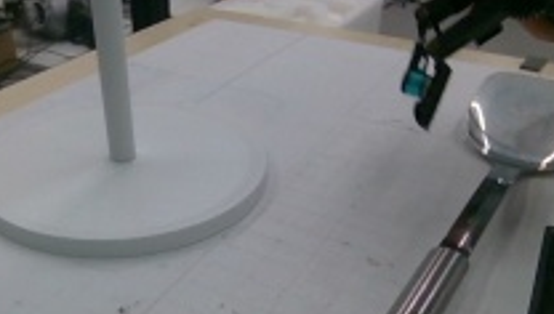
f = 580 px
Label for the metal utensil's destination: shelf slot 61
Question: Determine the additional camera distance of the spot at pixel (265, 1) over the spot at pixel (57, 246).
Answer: About 2366 millimeters.

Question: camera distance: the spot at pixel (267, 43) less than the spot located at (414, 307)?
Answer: No.

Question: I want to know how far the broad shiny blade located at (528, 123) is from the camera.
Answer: About 490 millimeters.

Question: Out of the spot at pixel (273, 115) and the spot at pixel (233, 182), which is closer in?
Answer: The spot at pixel (233, 182).

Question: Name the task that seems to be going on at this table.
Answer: Robot manipulating objects on a table

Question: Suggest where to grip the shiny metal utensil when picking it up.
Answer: By its handle

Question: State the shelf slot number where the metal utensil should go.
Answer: The metal utensil should go in shelf slot 61.

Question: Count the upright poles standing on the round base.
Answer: One

